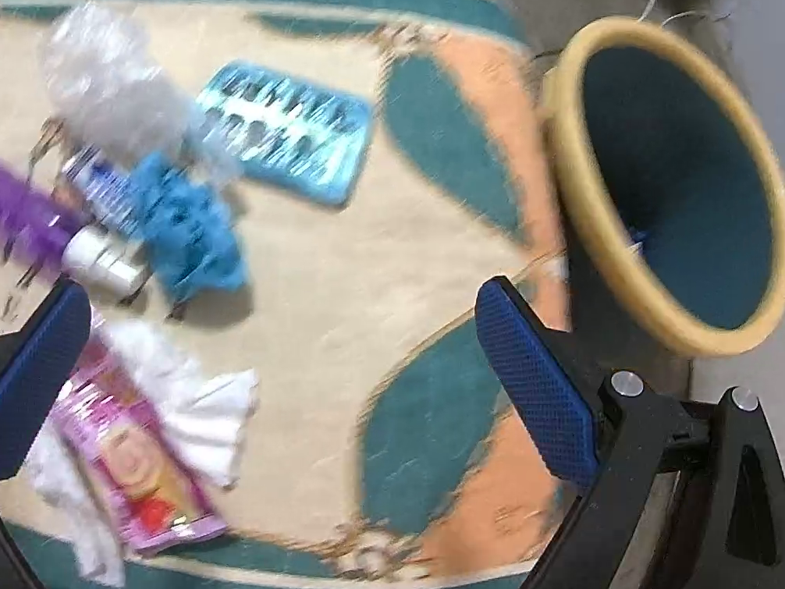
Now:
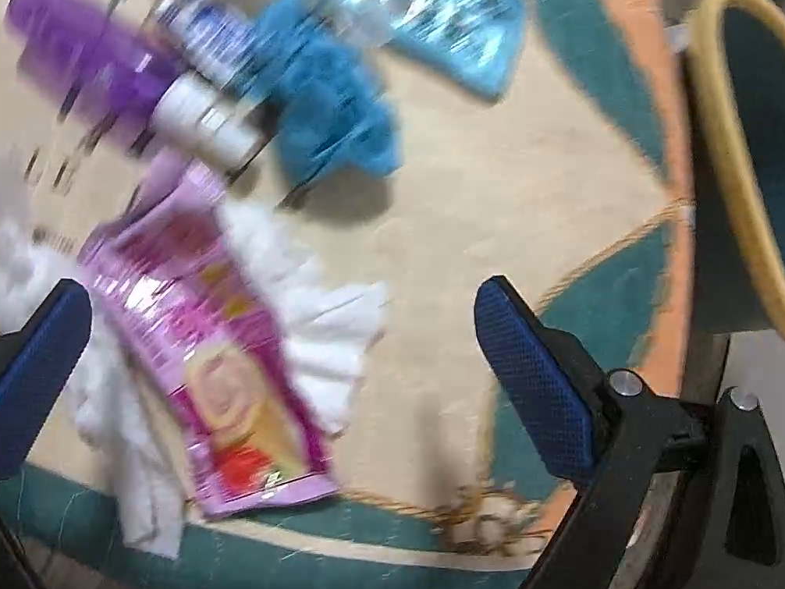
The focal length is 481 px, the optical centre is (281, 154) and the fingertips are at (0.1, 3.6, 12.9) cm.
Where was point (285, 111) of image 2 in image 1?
[155, 250]
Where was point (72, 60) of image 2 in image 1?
[3, 219]
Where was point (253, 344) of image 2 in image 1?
[146, 423]
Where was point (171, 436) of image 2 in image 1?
[100, 493]
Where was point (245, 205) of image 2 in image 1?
[139, 321]
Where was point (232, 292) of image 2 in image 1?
[124, 388]
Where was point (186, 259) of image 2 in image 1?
[92, 366]
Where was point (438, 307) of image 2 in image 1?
[300, 384]
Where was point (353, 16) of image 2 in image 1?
[212, 157]
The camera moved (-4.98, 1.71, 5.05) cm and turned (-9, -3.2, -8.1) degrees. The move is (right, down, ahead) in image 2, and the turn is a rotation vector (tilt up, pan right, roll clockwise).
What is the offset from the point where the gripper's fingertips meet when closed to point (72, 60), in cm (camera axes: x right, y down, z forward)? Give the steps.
Match in image 1: (3, 219)
Lens distortion: too large to triangulate
Estimated depth ≈ 17.4 cm
Right of the camera ≈ -8.2 cm
Down from the camera ≈ -3.7 cm
From the fingertips = (right, down, depth) − fingertips = (-8.2, -3.7, 17.4) − (0.1, 3.6, 12.9) = (-8.3, -7.3, 4.5) cm
Between the fingers? no
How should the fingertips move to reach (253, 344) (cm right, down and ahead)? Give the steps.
Match in image 1: (146, 423)
Lens distortion: too large to triangulate
Estimated depth ≈ 13.5 cm
Right of the camera ≈ -0.9 cm
Down from the camera ≈ 5.6 cm
From the fingertips = (right, down, depth) − fingertips = (-0.9, 5.6, 13.5) − (0.1, 3.6, 12.9) = (-1.0, 2.0, 0.6) cm
Between the fingers? no
